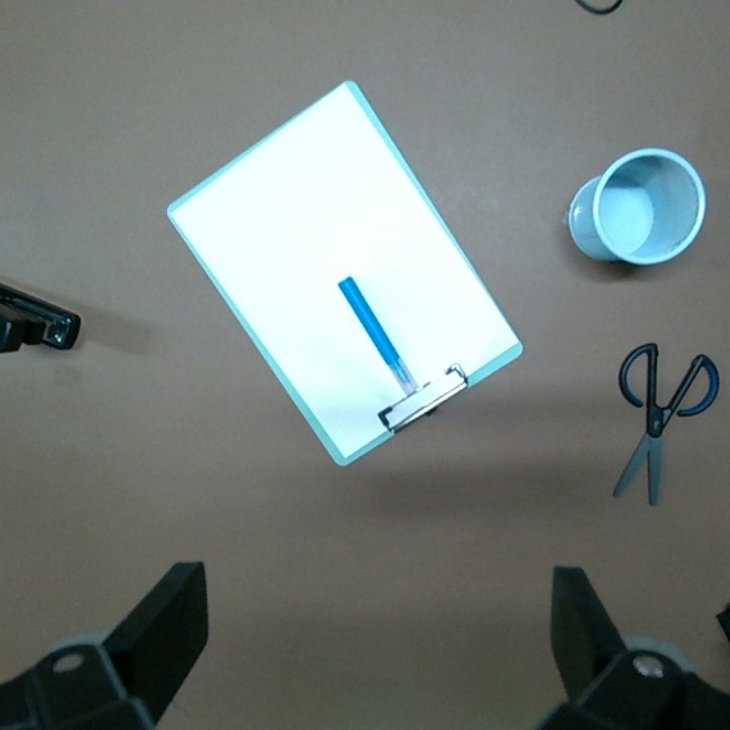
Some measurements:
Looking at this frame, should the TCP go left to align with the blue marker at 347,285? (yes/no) yes
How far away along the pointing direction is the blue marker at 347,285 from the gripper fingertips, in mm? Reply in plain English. The along-axis distance from the fingertips to the blue marker at 347,285 works out to 413 mm.
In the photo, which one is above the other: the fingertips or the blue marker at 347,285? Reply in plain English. In the photo, the blue marker at 347,285 is above the fingertips.
